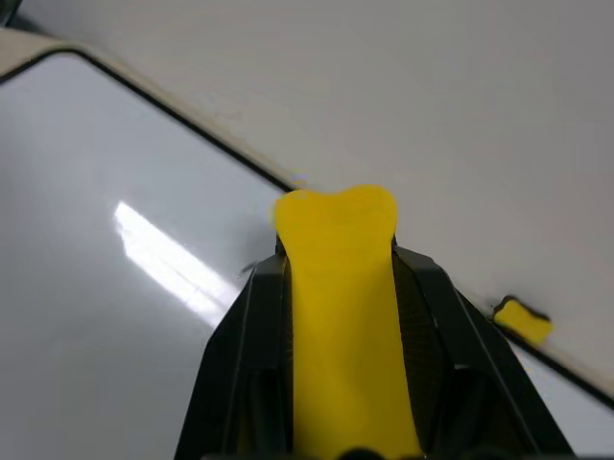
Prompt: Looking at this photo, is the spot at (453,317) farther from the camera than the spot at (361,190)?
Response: no

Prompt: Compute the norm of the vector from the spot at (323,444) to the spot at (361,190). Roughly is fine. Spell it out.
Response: six centimetres

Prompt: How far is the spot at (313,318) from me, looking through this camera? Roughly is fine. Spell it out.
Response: nine centimetres

